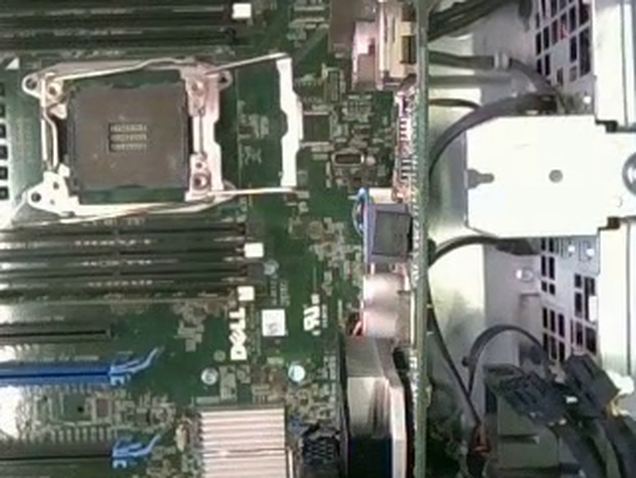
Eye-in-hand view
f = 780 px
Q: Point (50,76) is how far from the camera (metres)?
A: Estimated at 0.385 metres.
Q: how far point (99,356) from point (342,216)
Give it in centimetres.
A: That's roughly 14.0 centimetres.
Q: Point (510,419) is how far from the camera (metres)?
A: Approximately 0.320 metres.
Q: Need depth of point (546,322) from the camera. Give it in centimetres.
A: Somewhere near 39.2 centimetres.
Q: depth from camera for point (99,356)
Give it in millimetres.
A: Around 392 millimetres.
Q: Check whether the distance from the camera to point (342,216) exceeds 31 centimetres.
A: Yep.
